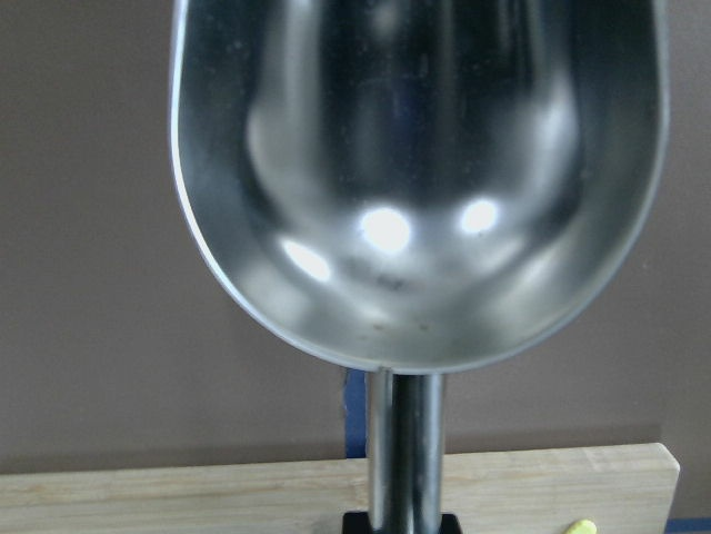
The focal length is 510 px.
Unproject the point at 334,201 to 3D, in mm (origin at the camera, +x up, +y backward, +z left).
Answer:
(17, -134, 6)

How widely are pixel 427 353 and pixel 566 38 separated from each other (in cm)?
8.6

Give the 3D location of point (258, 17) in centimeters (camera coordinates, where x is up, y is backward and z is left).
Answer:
(6.0, -12.4, 2.4)

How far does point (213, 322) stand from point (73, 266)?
5.9 centimetres

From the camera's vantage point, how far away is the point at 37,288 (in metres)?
0.208

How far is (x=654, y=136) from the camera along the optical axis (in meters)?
0.122

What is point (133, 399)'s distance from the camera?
0.230 m

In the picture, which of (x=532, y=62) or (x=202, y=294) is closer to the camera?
(x=532, y=62)

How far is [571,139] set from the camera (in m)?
0.131

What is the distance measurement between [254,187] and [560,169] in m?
0.078

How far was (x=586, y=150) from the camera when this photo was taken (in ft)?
0.427

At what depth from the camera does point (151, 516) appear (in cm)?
23.5

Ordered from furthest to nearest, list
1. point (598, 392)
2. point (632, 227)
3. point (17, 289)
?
point (598, 392)
point (17, 289)
point (632, 227)

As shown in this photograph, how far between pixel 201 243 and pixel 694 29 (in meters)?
0.183

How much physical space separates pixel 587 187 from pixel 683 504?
0.229 metres

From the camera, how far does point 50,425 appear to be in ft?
0.768

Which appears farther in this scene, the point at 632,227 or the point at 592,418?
the point at 592,418

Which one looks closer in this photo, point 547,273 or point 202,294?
point 547,273

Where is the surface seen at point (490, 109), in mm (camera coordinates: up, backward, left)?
(41, -134, -35)

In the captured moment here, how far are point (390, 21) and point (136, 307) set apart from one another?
152 mm

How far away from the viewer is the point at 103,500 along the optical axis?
0.758 ft

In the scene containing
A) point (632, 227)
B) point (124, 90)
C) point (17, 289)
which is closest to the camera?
point (632, 227)

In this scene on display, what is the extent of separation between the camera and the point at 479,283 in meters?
0.130
